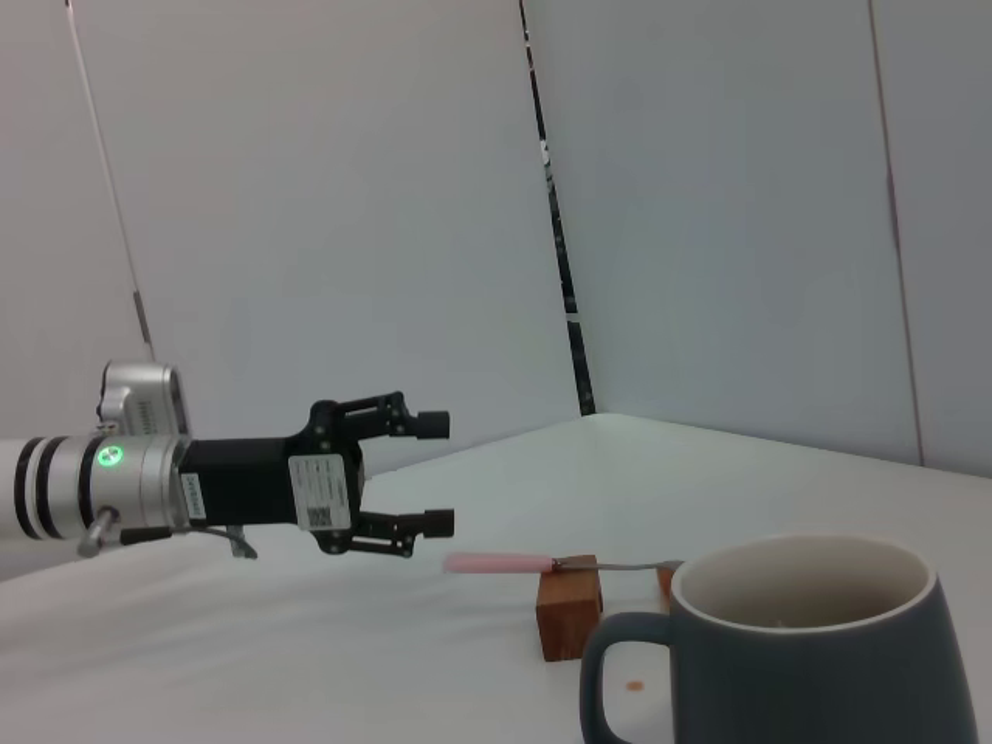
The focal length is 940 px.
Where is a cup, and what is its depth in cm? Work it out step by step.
Location: (803, 639)
Endpoints: (589, 640), (955, 640)
Span in pixels = 955 − 589 = 366 px
Real span ≈ 11.2 cm
Distance = focal length × real span ÷ span in pixels = 940 × 11.2 ÷ 366 = 28.8 cm
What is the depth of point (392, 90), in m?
0.87
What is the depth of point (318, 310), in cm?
86.0
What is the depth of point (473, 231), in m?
0.91
